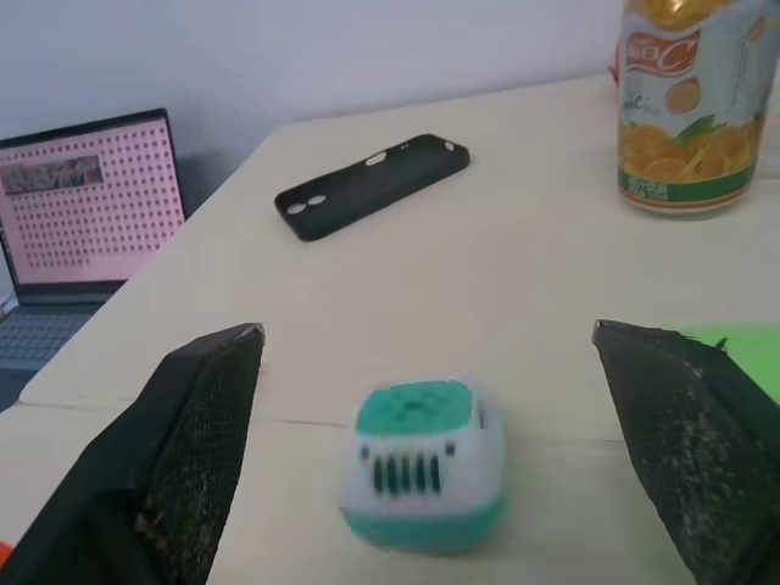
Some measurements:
Test: the small teal-and-white gadget seen at 423,475 width greater than 0.023 m?
A) No
B) Yes
B
